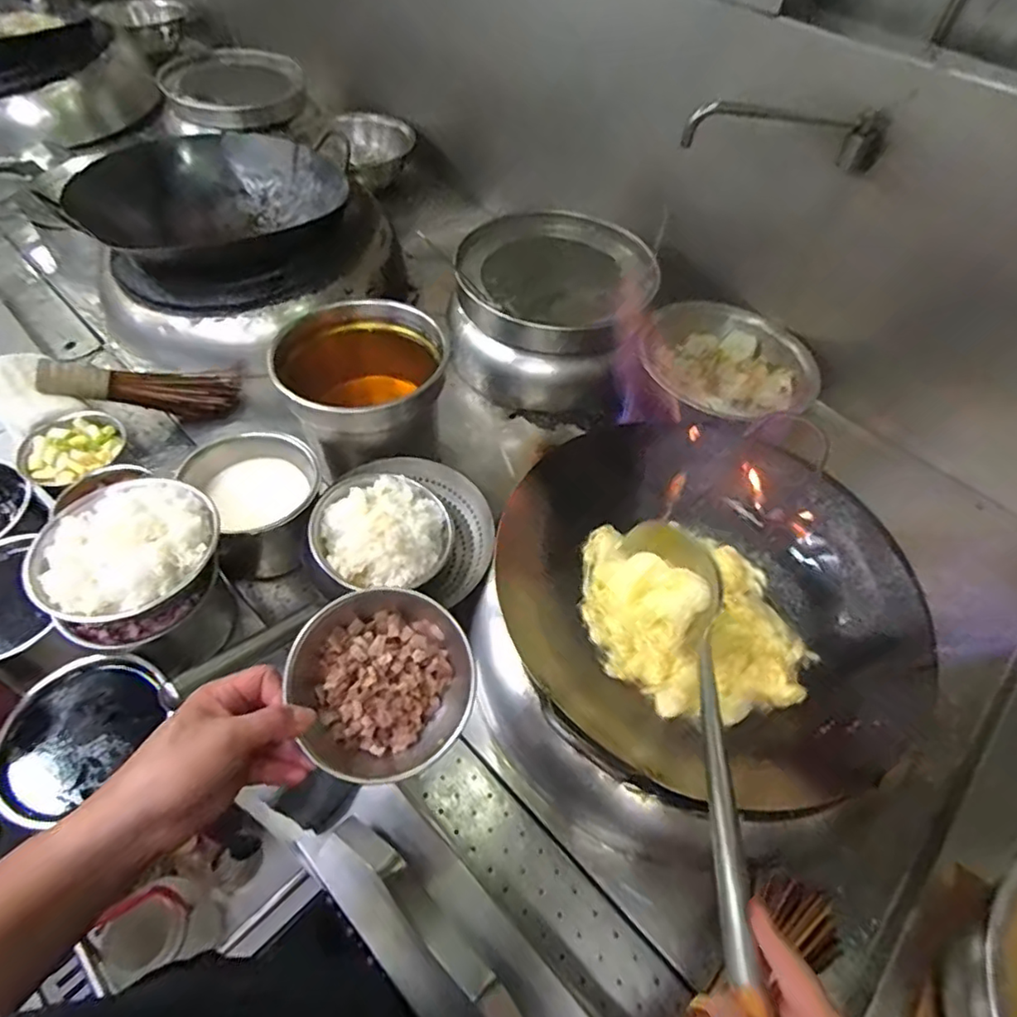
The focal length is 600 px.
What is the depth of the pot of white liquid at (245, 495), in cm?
82.6
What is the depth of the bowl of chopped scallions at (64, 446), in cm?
80.5
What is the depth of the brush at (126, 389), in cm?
95.5
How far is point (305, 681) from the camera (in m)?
0.443
